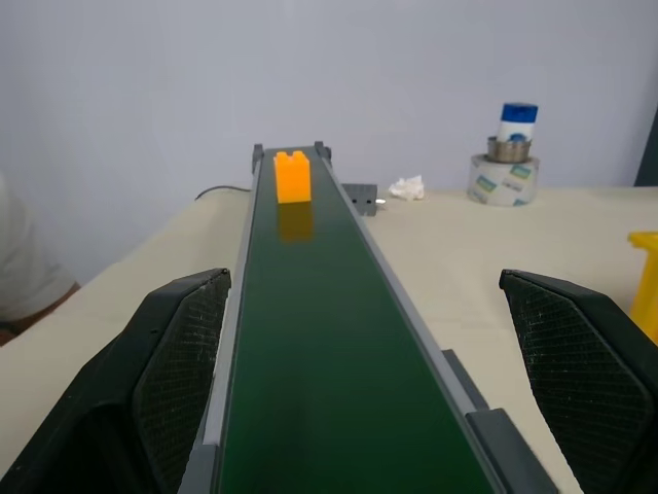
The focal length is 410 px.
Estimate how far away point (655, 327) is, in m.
0.26
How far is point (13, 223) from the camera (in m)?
0.54
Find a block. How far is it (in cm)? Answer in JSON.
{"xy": [291, 169], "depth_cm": 33.3}
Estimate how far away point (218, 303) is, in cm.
10.0
